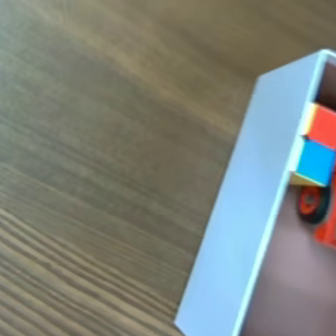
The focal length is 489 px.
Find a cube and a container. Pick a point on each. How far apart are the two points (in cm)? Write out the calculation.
Cube: pixel (323, 155), depth ≈ 32.8 cm
Container: pixel (240, 222), depth ≈ 30.2 cm
Difference across the image ≈ 7.2 cm
Depth difference = 32.8 - 30.2 = 2.6 cm
Total distance = √(difference across the image² + depth difference²) = √(7.2² + 2.6²) = 7.7 cm
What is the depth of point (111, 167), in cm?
34.0
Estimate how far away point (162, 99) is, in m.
0.35
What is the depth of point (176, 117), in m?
0.35
